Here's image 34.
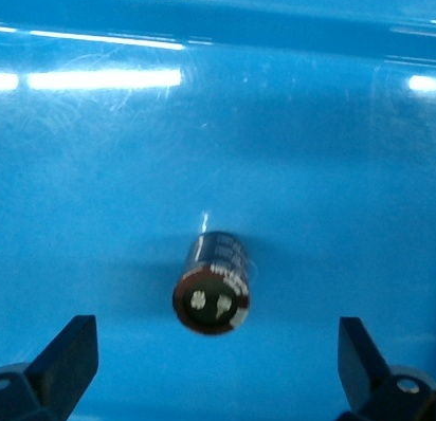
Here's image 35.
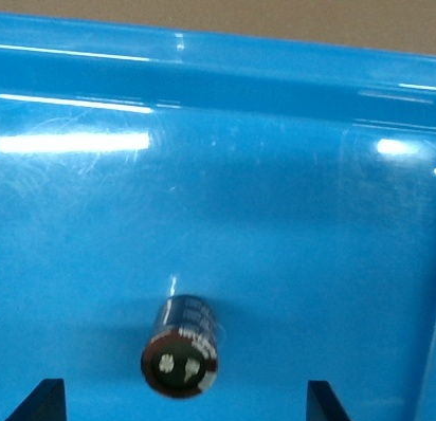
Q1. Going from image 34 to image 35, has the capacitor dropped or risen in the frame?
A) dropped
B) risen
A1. A)

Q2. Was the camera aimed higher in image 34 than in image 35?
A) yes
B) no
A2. B)

